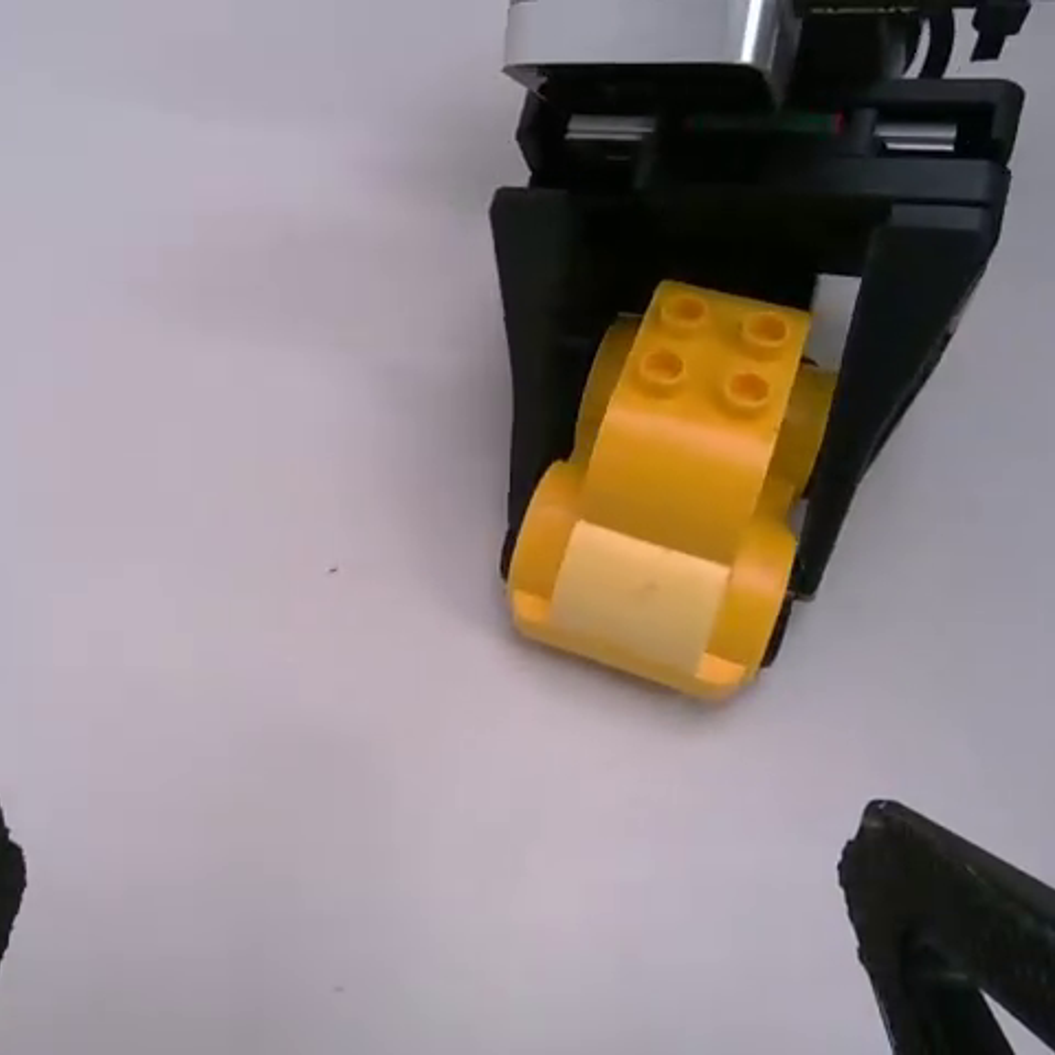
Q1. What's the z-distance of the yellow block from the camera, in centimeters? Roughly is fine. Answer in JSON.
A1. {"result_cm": 17}

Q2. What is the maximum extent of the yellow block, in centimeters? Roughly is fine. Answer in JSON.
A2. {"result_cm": 8}

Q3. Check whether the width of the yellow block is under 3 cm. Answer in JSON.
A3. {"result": false}

